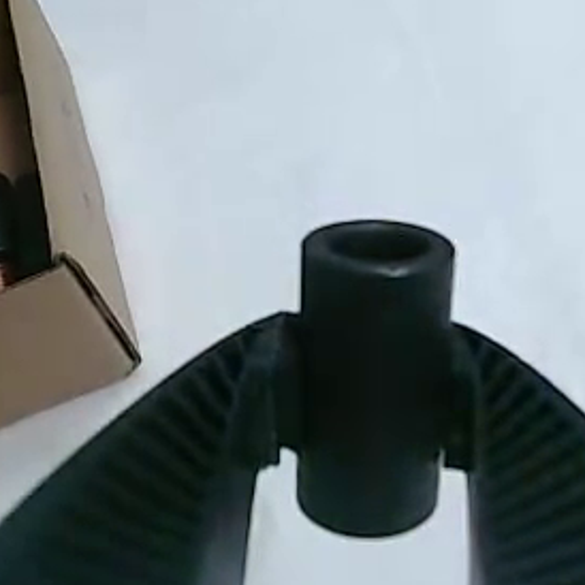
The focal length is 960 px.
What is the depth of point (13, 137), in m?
0.34
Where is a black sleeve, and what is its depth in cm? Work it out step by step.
Location: (374, 400)
Endpoints: (367, 537), (388, 220)
Apparent span = √((388 − 367)² + (537 − 220)²) = 318 px
True span ≈ 4.4 cm
Distance from the camera = focal length × true span ÷ apparent span = 960 × 4.4 ÷ 318 = 13.3 cm
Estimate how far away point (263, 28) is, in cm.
35.8
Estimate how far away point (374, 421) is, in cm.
12.9
